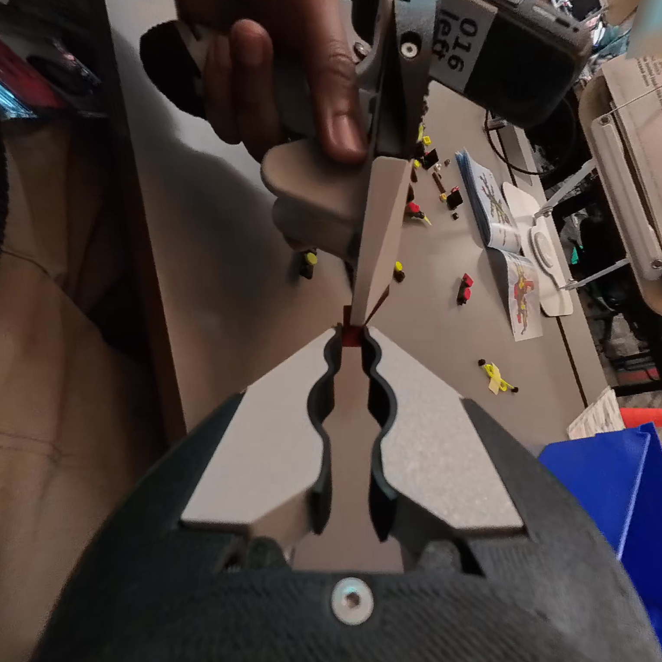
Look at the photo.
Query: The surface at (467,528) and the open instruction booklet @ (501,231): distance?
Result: Close to 48.4 cm.
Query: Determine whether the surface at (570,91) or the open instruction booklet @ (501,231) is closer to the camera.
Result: Looks like the open instruction booklet @ (501,231).
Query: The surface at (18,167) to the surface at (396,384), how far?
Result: Straight line: 23.8 cm.
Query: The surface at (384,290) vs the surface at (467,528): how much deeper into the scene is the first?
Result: Just about 9.0 cm.
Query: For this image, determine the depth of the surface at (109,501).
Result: Roughly 18.5 cm from the viewpoint.
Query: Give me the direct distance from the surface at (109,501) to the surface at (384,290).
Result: Just about 17.8 cm.
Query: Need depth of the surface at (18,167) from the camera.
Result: I'd say 20.9 cm.
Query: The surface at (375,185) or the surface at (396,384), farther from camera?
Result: I think the surface at (375,185).
